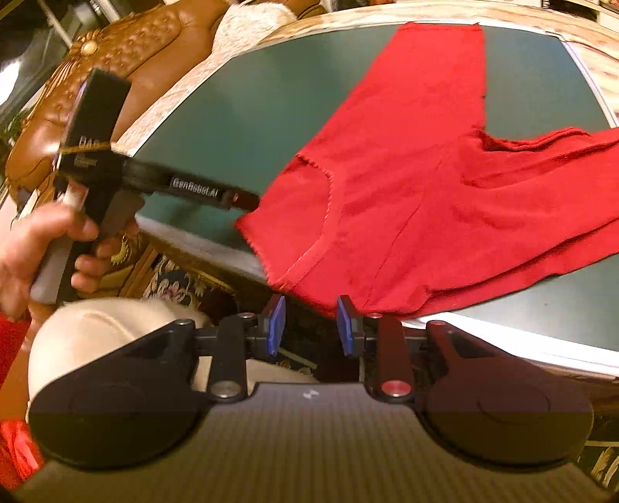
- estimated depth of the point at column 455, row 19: 43 centimeters
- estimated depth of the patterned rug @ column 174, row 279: 99 centimeters
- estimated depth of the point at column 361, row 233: 21 centimeters
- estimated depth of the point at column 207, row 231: 29 centimeters
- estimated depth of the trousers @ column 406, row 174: 23 centimeters
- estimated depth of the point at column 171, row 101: 104 centimeters
